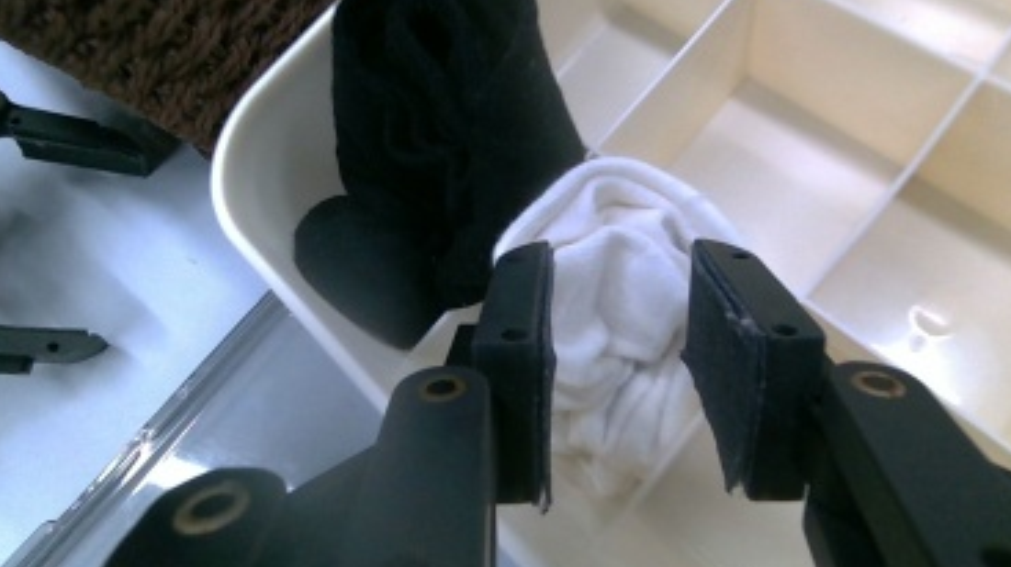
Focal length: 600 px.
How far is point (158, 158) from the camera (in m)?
0.235
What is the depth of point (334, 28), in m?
0.127
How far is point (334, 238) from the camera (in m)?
0.134
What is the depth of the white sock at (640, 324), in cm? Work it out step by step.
Real size ≈ 6.2 cm
Opposite edges: (596, 161), (674, 451)
Size in the image = √((674 - 596)² + (451 - 161)²) = 300 px
Distance = focal length × real size / size in the image = 600 × 6.2 / 300 = 12.4 cm
